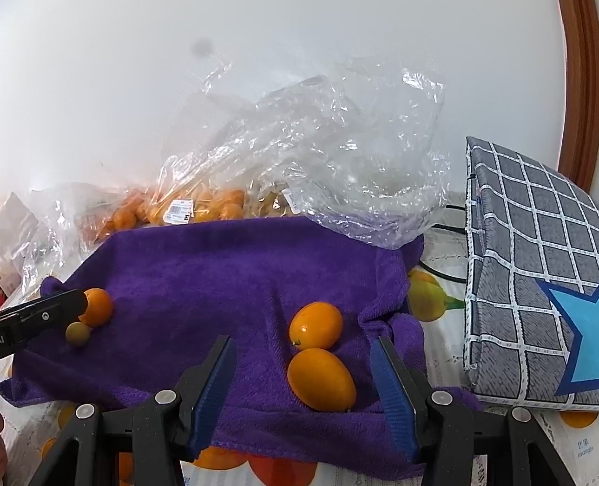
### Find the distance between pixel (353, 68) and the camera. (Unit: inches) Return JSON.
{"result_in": 7.8}

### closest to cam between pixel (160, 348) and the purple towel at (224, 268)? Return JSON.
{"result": "pixel (160, 348)"}

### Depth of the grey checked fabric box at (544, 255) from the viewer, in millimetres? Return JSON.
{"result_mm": 194}

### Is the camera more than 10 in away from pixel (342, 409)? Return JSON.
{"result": false}

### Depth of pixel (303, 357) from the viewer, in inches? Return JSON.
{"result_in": 5.8}

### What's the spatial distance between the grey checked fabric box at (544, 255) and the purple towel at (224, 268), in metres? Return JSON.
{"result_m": 0.316}

